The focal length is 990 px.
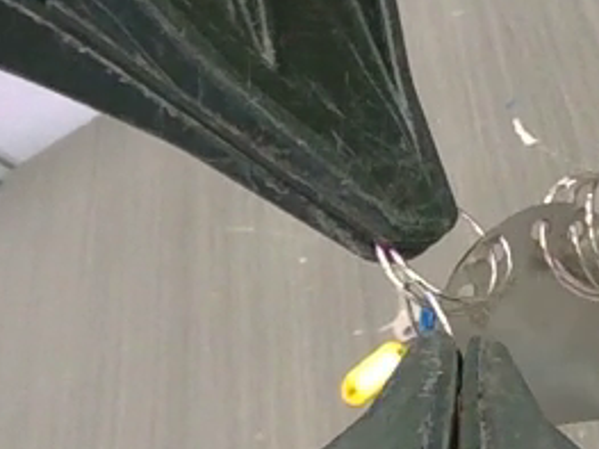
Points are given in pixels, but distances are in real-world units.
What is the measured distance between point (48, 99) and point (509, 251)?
0.589 metres

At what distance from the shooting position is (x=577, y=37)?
24.88 inches

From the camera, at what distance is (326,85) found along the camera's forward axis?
0.515 ft

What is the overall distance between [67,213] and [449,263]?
44.9cm

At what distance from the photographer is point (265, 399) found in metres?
0.652

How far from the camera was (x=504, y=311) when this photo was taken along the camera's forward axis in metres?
0.554

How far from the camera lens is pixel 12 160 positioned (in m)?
1.070

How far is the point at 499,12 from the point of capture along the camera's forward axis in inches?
27.36

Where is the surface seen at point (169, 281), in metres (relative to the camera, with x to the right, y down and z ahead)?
(-0.095, 0.044, 0.788)

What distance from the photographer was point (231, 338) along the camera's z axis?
0.706 metres

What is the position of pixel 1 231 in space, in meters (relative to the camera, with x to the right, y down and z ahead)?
(-0.277, 0.007, 1.003)

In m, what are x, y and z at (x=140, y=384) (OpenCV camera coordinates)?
(-0.111, 0.116, 0.745)

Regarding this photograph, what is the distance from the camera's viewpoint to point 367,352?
61.5 cm

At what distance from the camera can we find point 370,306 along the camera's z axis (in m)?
0.632

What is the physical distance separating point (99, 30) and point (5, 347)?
78.2 cm
